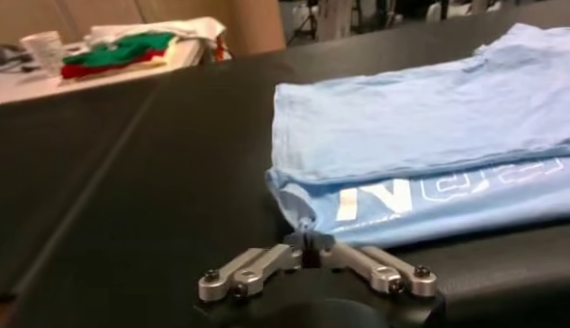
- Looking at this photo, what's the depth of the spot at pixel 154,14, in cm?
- About 162.0 cm.
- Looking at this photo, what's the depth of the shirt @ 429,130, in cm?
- About 32.0 cm.
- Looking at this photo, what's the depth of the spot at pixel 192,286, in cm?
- About 23.9 cm.
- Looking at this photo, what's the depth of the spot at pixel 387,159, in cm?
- About 28.8 cm.
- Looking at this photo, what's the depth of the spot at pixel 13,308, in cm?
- About 25.1 cm.
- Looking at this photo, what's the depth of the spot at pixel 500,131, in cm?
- About 30.2 cm.
